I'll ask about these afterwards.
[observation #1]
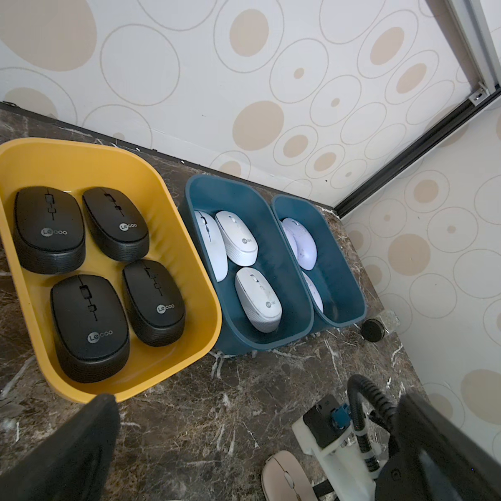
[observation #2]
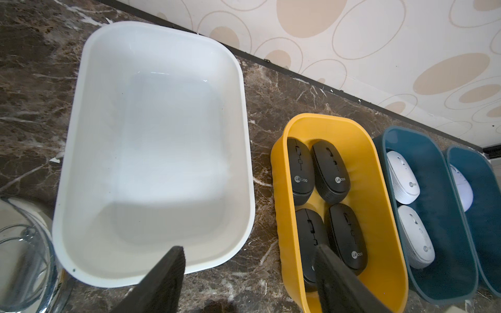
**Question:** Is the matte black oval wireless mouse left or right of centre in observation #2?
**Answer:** right

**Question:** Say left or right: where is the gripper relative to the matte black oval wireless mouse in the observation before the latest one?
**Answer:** right

